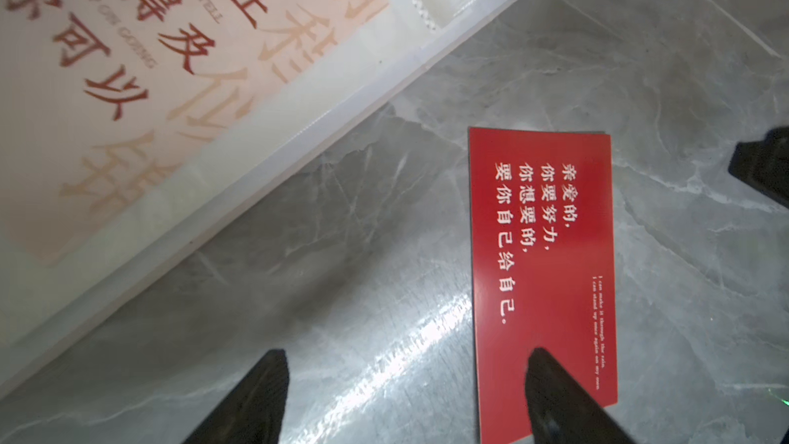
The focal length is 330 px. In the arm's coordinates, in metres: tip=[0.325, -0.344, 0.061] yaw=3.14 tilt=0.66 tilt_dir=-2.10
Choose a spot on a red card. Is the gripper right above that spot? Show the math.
Red card: at (541, 177)
Going straight down, the gripper lands at: (363, 320)
Gap right in the picture ≈ 0.097 m
Gap up in the picture ≈ 0.059 m
Picture right, in the arm's axes = (cos(yaw), sin(yaw)) = (cos(3.14), sin(3.14)) = (-1.000, 0.002)
Picture up, in the arm's axes = (-sin(yaw), cos(yaw)) = (-0.002, -1.000)
Move = gap right × picture right + gap up × picture up = 0.097 × (-1.000, 0.002) + 0.059 × (-0.002, -1.000) = (-0.097, -0.059) m
Target = tip + move = (0.325, -0.344) + (-0.097, -0.059) = (0.228, -0.403) m
Length of the move = √((-0.097)² + (-0.059)²) = 0.114 m
Lined up (within 0.02 m)? 0.114 ≥ 0.02, so no
